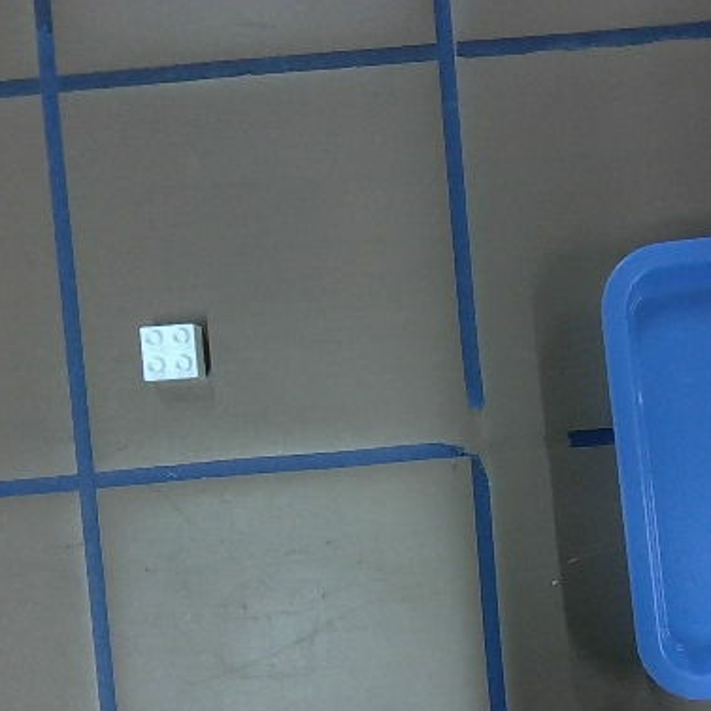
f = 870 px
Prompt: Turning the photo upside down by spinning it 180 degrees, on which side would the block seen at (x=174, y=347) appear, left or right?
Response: Right

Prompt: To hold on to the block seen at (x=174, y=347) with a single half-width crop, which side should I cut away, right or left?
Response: Right

